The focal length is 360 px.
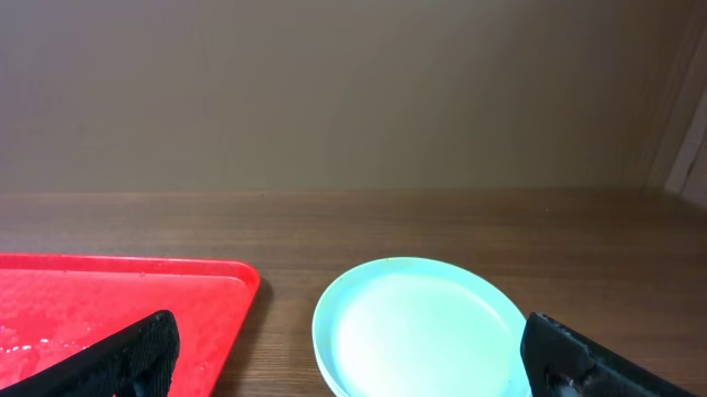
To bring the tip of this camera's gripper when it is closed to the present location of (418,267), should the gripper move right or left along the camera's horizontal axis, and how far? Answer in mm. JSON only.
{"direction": "right", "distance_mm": 71}

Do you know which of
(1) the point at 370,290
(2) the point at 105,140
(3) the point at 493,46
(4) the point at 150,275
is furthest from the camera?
(2) the point at 105,140

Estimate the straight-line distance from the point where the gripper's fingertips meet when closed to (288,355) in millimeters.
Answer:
243

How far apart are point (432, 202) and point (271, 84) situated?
31.1 cm

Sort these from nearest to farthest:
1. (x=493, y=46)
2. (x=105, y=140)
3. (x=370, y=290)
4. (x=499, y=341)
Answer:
(x=499, y=341), (x=370, y=290), (x=493, y=46), (x=105, y=140)

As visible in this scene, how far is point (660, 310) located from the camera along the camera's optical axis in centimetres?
34.9

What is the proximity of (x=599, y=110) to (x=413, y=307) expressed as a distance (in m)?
0.457

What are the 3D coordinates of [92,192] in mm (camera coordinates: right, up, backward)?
(-462, 8, -635)

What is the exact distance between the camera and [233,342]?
12.27 inches

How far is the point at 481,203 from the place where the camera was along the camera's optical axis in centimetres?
56.5

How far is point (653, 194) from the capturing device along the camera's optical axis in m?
0.579

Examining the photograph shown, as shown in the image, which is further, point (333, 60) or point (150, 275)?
point (333, 60)

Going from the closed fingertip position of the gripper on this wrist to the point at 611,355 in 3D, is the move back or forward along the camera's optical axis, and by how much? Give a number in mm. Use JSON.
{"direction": "back", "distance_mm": 26}

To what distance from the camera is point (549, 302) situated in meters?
0.361

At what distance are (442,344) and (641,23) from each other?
0.530 metres

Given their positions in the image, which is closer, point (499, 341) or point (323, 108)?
point (499, 341)

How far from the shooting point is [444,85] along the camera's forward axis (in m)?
0.543

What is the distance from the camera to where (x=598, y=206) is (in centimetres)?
54.7

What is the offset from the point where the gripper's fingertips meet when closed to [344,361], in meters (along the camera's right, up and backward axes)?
(-0.005, -0.099, -0.197)

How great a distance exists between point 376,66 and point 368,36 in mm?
43

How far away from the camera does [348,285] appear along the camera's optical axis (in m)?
0.349

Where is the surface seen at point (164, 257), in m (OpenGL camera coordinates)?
(-0.233, -0.076, -0.446)

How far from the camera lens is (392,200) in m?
0.579

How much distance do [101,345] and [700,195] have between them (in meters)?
0.772

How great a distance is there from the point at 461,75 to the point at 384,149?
0.161m

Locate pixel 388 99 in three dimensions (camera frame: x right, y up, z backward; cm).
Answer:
(5.9, 15.1, -55.5)

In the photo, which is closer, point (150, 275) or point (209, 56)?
point (150, 275)
